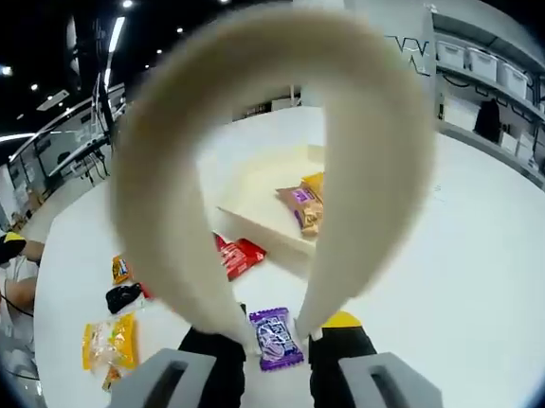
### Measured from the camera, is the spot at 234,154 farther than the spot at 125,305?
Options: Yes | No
Yes

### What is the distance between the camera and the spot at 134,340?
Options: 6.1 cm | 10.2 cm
10.2 cm

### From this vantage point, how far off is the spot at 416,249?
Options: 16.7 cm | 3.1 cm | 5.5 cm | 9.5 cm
16.7 cm

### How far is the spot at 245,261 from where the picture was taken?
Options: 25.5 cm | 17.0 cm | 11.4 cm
17.0 cm

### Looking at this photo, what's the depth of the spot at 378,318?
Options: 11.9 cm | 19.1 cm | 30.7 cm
11.9 cm

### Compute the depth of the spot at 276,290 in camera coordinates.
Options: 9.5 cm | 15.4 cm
15.4 cm

